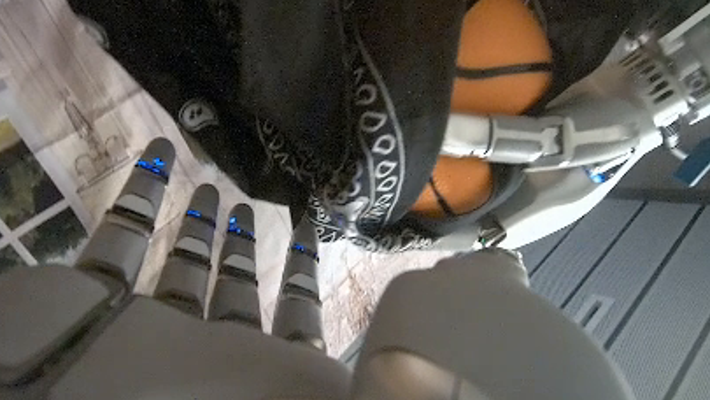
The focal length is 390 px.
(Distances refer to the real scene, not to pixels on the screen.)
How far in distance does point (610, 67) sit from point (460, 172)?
11.6 centimetres

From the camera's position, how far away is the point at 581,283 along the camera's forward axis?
6.018ft

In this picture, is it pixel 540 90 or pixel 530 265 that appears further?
pixel 530 265

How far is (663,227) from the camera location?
200.2 centimetres

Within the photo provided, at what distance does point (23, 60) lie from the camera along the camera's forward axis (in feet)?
1.531

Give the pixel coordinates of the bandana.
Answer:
(318, 44)

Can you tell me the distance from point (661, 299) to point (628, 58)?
5.754 ft

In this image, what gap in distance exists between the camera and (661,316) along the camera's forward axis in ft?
5.216

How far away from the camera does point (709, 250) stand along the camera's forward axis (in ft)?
5.931

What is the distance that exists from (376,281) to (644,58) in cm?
67.0

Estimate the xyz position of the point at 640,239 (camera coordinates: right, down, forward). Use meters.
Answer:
(1.237, 0.174, 1.972)

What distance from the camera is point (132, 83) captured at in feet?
1.759

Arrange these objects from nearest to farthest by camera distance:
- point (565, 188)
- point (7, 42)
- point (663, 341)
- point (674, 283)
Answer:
point (565, 188), point (7, 42), point (663, 341), point (674, 283)

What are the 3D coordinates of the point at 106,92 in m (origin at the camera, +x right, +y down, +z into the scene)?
(-0.358, -0.144, 0.519)

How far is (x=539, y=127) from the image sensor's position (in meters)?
0.218

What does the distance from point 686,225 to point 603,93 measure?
2151 mm

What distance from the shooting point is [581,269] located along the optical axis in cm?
191.0

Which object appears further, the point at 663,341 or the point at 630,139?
the point at 663,341
